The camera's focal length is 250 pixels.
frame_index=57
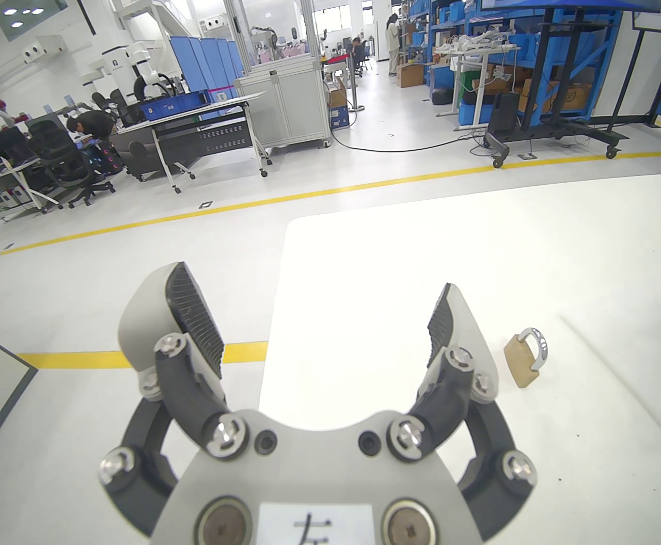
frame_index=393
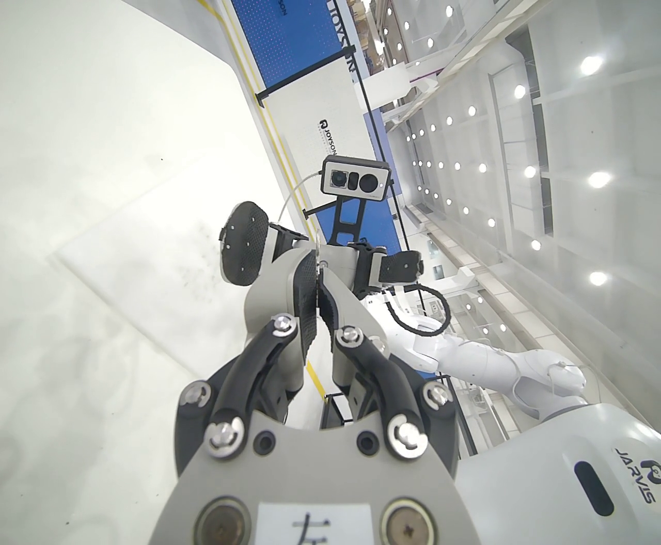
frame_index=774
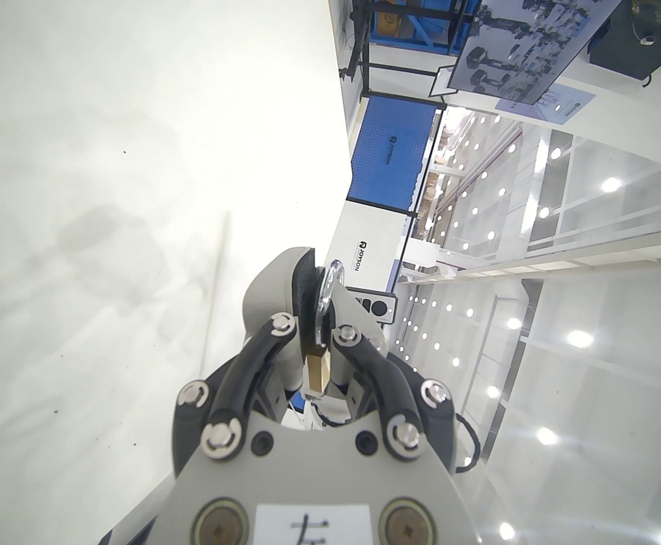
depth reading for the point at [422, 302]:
7.23 meters.
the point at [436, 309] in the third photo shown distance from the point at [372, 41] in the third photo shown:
6.00 meters.
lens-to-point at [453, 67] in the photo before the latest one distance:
4.47 meters.
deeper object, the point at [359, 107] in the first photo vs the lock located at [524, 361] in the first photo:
The point at [359, 107] in the first photo.
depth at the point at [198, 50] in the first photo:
5.89 meters.
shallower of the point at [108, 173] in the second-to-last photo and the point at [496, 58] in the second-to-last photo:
The point at [108, 173] in the second-to-last photo.
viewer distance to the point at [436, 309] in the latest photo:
6.65 meters.
